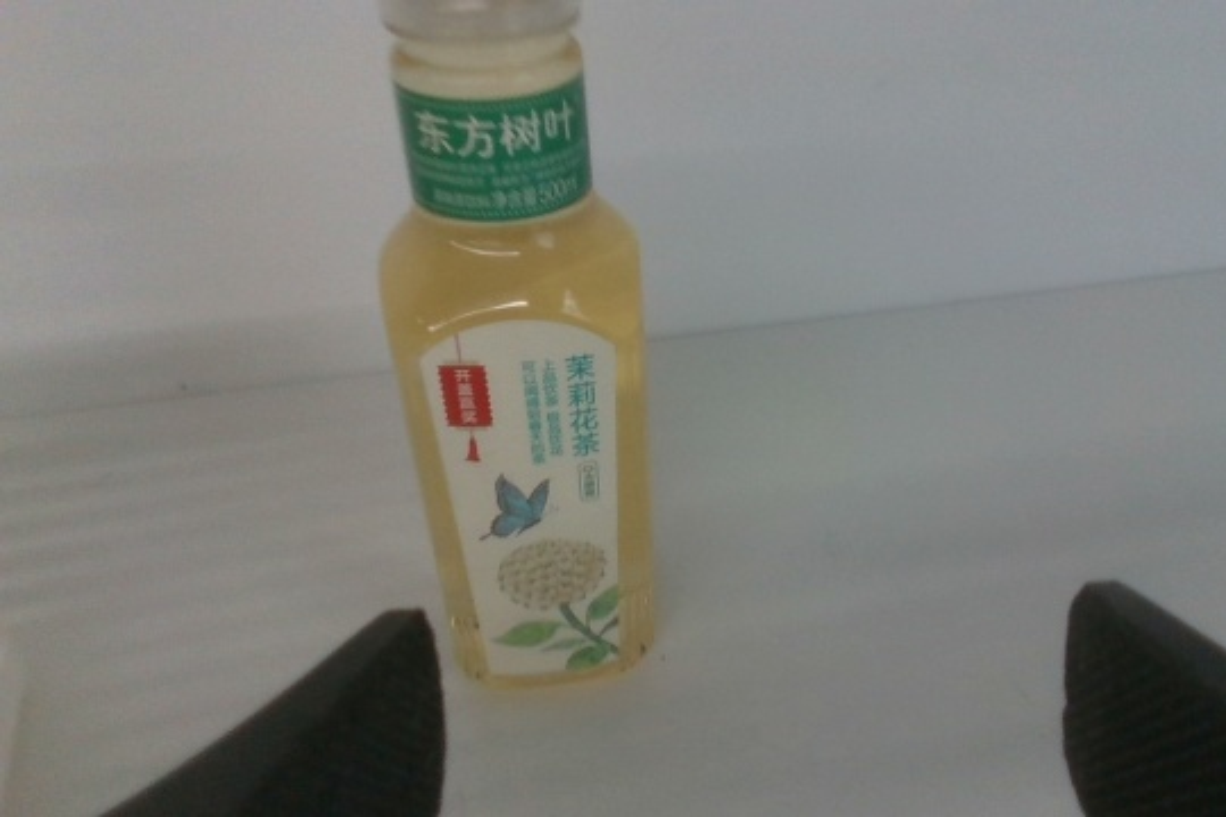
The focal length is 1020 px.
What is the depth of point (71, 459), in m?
0.381
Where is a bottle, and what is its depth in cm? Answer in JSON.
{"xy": [511, 259], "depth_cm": 22.1}
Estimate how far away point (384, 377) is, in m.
0.423
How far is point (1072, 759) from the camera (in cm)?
11.7
